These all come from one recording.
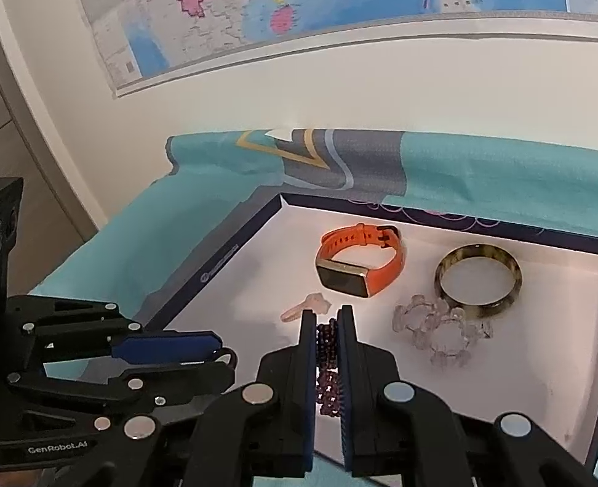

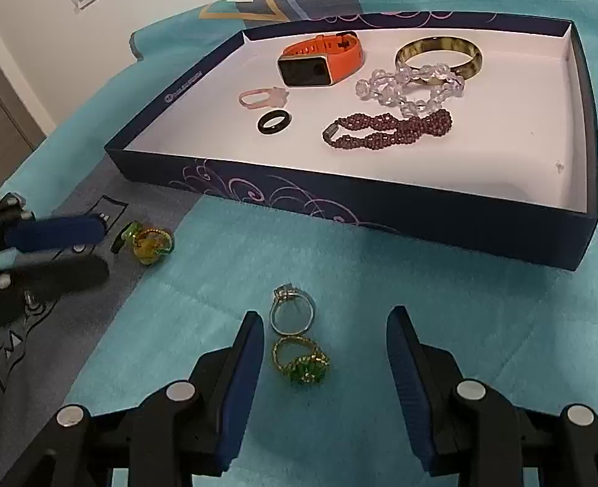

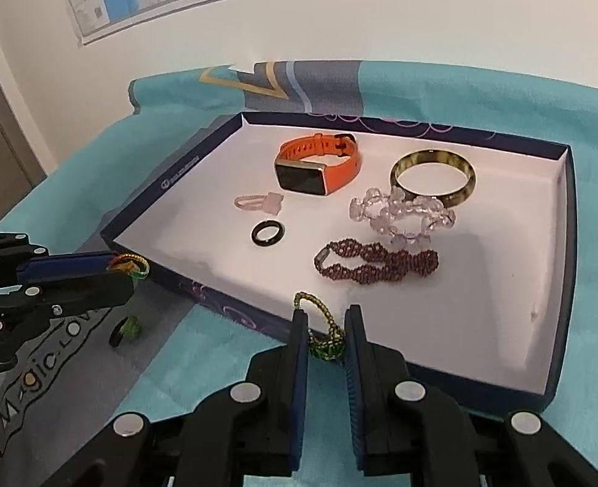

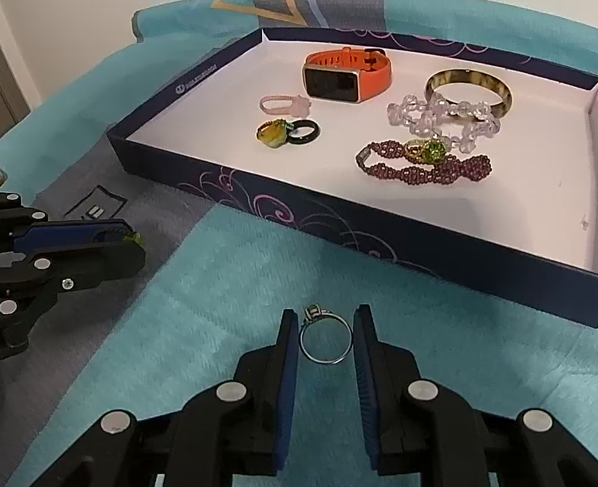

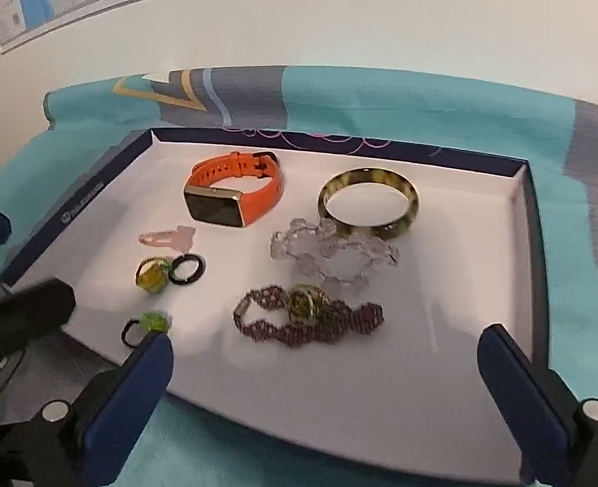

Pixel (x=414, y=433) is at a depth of 13.3 cm.
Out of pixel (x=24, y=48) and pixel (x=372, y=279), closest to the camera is pixel (x=372, y=279).
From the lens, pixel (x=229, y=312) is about 19.0 cm away.
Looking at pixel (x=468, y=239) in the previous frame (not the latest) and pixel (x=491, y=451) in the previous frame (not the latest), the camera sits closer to pixel (x=491, y=451) in the previous frame (not the latest).
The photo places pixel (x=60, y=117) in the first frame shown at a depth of 105.1 cm.
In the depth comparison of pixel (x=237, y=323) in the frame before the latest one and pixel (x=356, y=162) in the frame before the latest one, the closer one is pixel (x=237, y=323) in the frame before the latest one.
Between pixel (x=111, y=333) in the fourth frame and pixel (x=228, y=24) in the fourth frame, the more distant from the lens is pixel (x=228, y=24) in the fourth frame.
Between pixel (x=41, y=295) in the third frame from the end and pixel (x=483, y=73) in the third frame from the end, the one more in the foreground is pixel (x=41, y=295) in the third frame from the end.
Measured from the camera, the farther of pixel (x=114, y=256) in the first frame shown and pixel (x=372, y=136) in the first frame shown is pixel (x=114, y=256) in the first frame shown.
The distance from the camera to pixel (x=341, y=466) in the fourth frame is 11.0 cm.
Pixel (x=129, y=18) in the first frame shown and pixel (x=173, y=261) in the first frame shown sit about 42.6 cm from each other.
